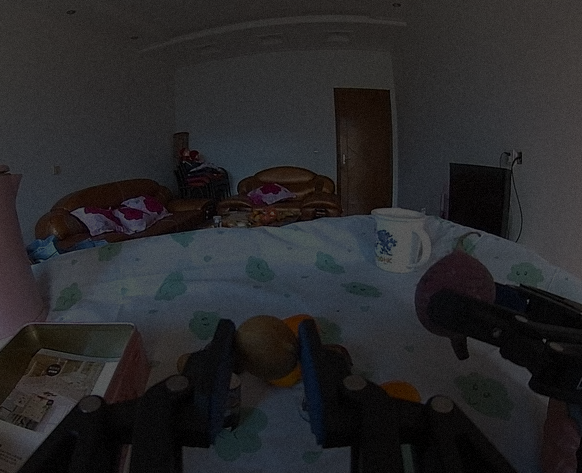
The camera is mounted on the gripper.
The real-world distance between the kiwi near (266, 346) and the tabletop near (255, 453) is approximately 0.4 feet.
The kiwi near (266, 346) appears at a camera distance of 0.3 feet.
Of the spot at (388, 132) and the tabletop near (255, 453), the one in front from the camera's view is the tabletop near (255, 453).
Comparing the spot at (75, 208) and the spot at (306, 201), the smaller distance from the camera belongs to the spot at (75, 208).
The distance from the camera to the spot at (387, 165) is 14.0 feet.
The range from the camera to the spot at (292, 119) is 13.9 feet.
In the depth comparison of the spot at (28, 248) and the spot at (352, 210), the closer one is the spot at (28, 248).
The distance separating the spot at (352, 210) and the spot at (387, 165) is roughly 3.0 feet.
